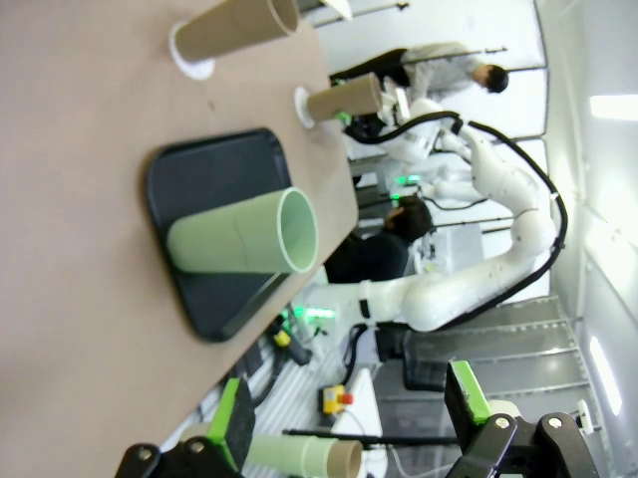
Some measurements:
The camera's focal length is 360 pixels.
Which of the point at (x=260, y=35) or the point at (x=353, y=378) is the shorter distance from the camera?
the point at (x=260, y=35)

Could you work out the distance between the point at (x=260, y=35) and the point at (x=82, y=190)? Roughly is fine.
27 cm

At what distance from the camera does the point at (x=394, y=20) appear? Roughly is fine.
290 cm

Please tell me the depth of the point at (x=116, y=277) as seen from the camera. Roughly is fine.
33 cm

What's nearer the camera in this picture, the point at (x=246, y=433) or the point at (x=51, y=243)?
the point at (x=246, y=433)

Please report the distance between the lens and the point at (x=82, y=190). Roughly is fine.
30 cm

